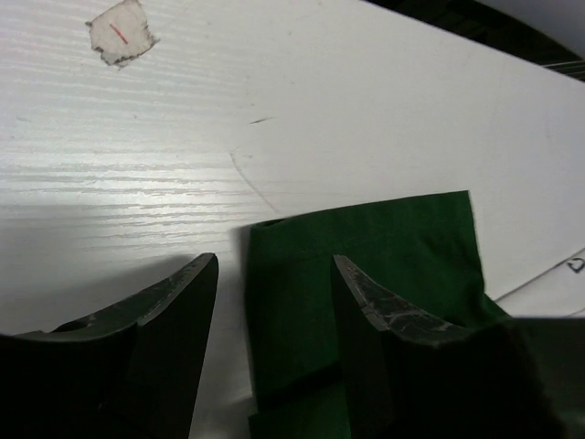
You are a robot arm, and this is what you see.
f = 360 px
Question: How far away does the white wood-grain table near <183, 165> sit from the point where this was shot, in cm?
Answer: Approximately 16.3 centimetres.

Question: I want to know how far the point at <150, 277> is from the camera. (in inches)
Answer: Roughly 6.1 inches from the viewpoint.

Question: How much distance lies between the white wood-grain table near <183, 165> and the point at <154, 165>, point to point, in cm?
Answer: 1.3 centimetres

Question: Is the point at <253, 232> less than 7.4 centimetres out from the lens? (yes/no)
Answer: No.

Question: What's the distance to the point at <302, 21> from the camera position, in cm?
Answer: 20.0 centimetres, roughly.

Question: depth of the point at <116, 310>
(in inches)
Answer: Depth: 3.4 inches.

